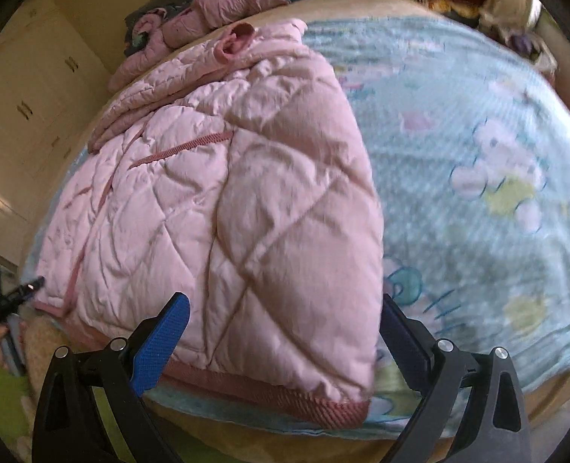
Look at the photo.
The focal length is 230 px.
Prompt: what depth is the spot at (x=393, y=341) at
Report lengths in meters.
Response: I'd estimate 0.084 m.

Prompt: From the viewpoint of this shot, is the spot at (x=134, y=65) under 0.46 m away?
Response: No.

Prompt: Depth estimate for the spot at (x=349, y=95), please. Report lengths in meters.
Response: Around 0.192 m.

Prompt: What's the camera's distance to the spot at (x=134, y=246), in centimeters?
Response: About 14.3 cm from the camera.

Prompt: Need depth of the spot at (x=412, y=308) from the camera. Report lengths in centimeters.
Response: 10.2 cm.

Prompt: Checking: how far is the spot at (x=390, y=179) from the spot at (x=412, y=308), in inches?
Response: That's roughly 3.3 in.

